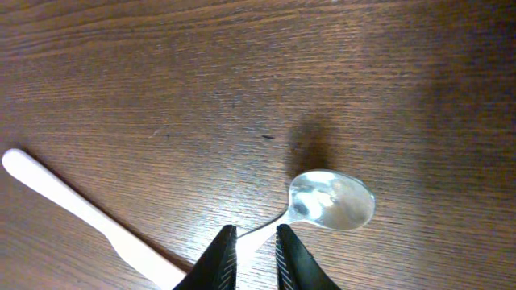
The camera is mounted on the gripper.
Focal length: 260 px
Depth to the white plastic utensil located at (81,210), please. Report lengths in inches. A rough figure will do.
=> 7
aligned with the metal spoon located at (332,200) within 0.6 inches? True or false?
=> false
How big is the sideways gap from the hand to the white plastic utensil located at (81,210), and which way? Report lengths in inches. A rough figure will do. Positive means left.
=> 5
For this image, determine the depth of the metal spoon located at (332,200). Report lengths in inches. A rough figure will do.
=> 4
